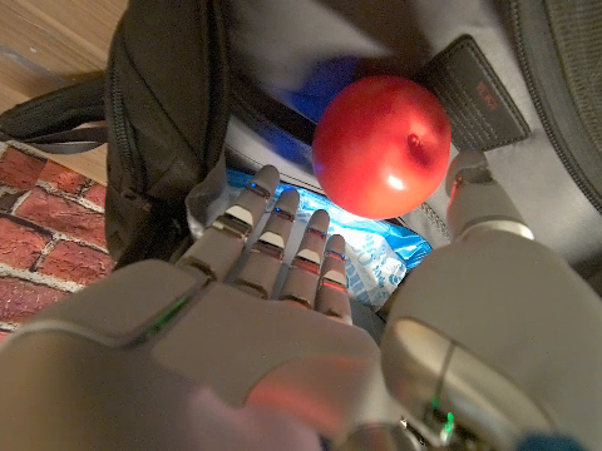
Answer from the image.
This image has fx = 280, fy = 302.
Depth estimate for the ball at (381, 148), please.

130 millimeters

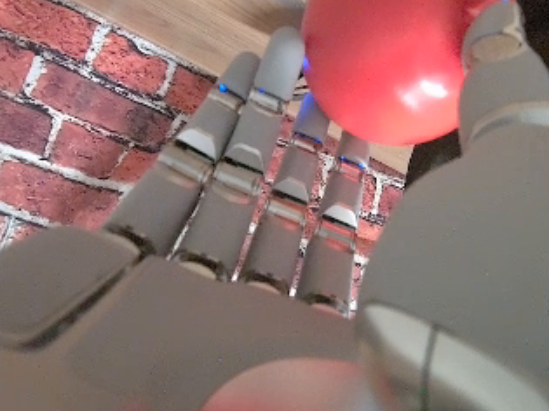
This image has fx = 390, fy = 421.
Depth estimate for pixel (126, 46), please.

579 millimeters

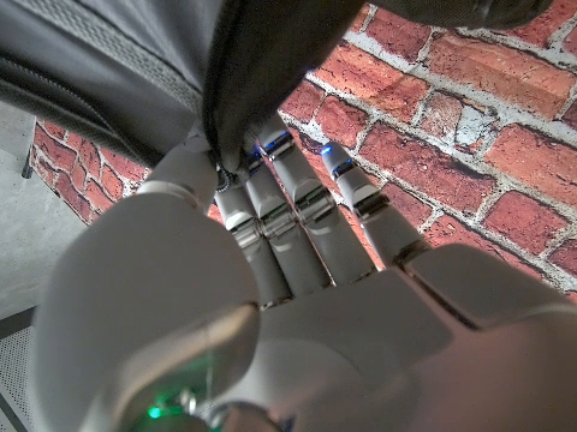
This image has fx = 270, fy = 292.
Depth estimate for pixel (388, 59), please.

416 millimeters

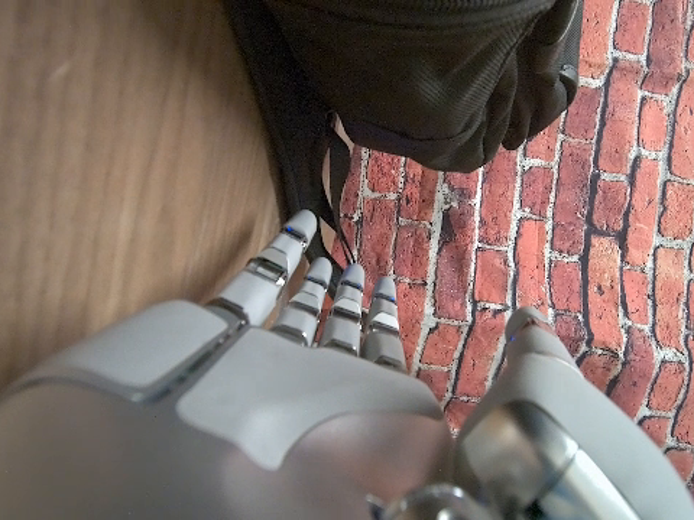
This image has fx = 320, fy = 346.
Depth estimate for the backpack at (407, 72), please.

129 millimeters

